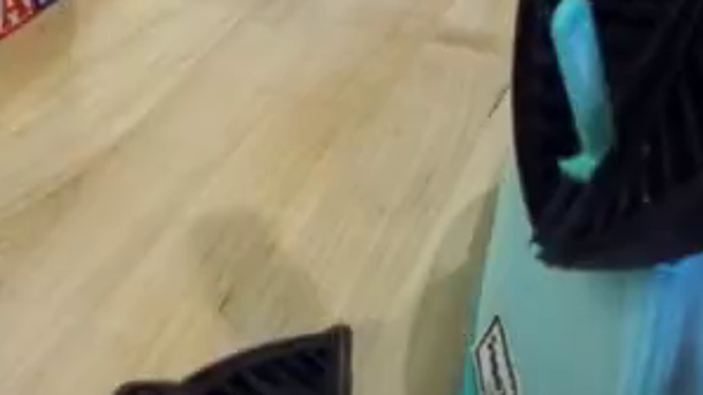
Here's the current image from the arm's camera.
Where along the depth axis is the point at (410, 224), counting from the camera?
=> 0.337 m
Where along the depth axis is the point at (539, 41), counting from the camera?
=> 0.184 m
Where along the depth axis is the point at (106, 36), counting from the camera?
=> 0.423 m
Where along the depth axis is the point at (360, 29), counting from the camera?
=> 0.442 m
